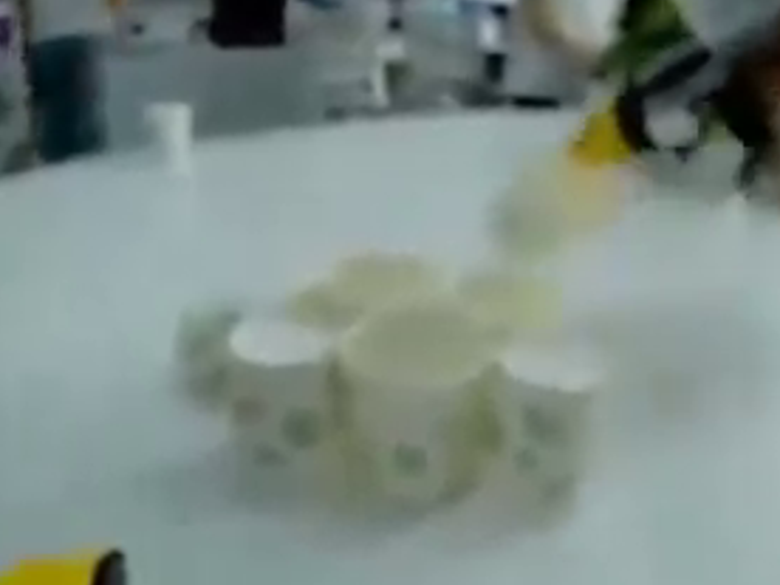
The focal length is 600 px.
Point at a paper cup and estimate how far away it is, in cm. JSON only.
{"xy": [416, 360], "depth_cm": 27.8}
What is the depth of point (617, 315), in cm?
50.3
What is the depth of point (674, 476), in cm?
32.6
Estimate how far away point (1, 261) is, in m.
0.531
